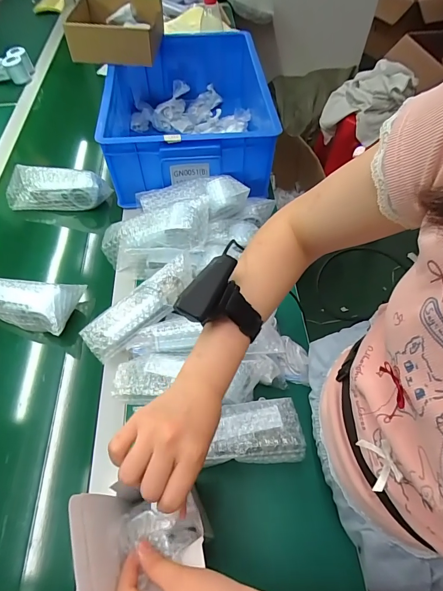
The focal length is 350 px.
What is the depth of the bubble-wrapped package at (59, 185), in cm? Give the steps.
Edges: (6, 189), (112, 191)
Real span ≈ 23.2 cm
Span in pixels = √((112 − 6)² + (191 − 189)²) = 106 px
Distance = focal length × real span ÷ span in pixels = 350 × 23.2 ÷ 106 = 76.6 cm
